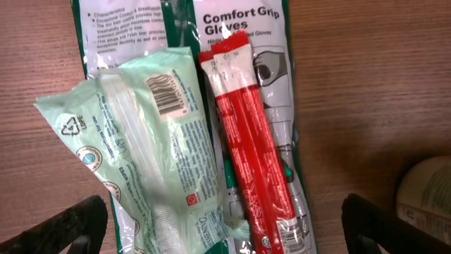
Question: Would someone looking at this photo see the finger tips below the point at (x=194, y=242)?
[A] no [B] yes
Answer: [A] no

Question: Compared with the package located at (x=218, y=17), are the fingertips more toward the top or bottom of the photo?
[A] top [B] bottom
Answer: [B] bottom

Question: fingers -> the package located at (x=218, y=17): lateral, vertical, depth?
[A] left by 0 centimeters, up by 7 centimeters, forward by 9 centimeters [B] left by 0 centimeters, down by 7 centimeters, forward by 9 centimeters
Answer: [A] left by 0 centimeters, up by 7 centimeters, forward by 9 centimeters

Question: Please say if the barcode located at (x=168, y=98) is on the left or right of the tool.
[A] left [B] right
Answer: [A] left

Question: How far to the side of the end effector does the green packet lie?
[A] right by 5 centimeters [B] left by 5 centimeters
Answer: [B] left by 5 centimeters

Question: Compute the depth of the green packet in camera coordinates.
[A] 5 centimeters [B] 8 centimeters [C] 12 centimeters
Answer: [C] 12 centimeters

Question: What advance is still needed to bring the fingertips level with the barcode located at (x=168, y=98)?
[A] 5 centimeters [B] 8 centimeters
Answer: [A] 5 centimeters

